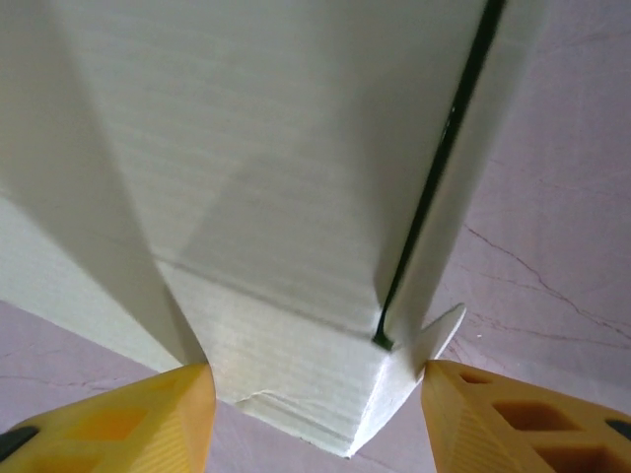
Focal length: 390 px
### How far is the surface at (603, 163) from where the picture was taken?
approx. 83 millimetres

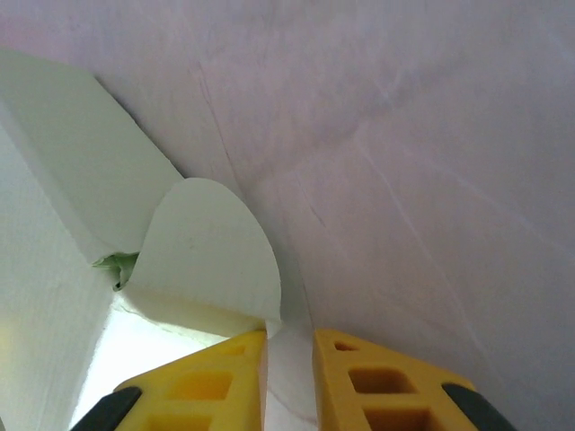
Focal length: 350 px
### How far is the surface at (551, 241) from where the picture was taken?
approx. 63 millimetres

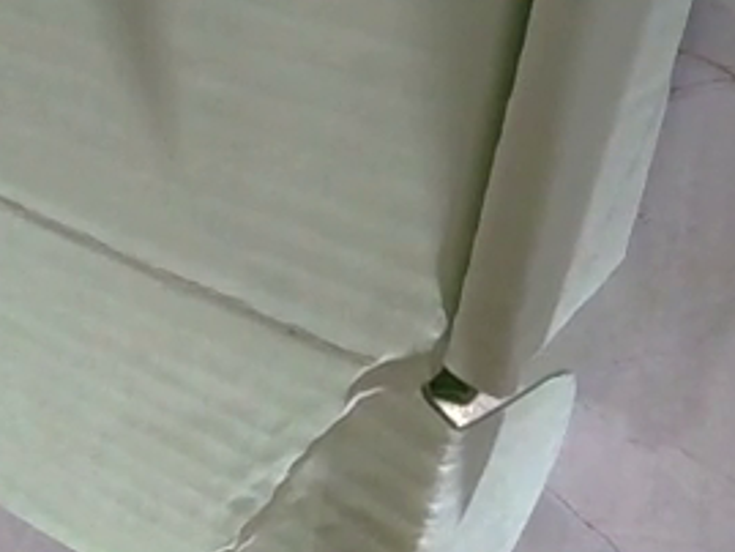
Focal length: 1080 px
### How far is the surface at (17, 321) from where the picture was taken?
approx. 103 millimetres

